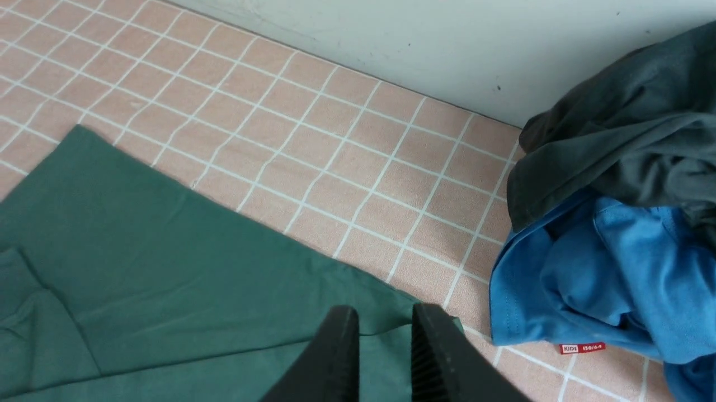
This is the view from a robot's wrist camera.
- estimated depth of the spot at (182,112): 50.0 centimeters
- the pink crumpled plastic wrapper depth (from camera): not in this picture
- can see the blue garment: yes
